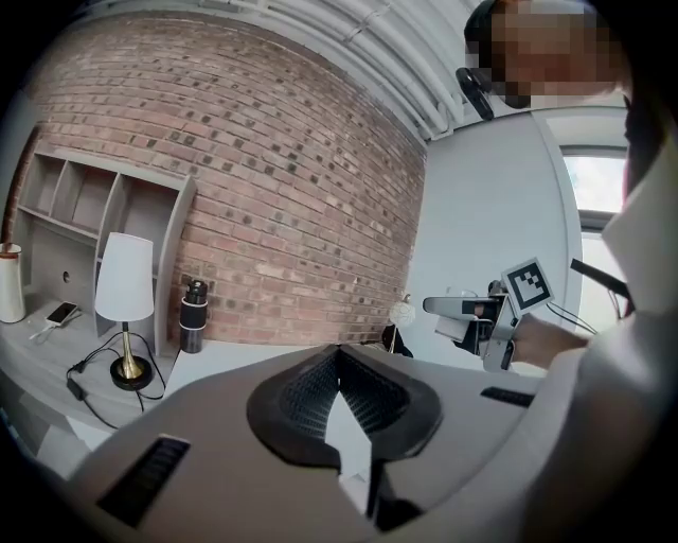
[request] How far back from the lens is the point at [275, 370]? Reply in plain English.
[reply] I'd estimate 7.2 centimetres.
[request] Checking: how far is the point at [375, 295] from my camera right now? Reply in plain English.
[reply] 103.3 centimetres or so.
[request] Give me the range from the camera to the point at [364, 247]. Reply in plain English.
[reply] Roughly 93.5 centimetres.
